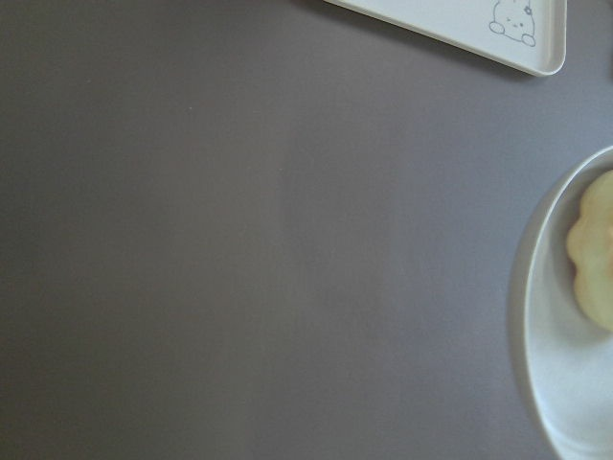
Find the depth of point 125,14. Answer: 32.5 centimetres
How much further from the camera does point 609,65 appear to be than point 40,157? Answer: 19.9 centimetres
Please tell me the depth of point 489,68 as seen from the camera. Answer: 43.7 centimetres
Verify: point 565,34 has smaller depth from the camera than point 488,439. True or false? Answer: false
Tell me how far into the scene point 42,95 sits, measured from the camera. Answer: 30.1 centimetres
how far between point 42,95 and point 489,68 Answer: 39.0 centimetres
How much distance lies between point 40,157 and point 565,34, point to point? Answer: 50.8 centimetres
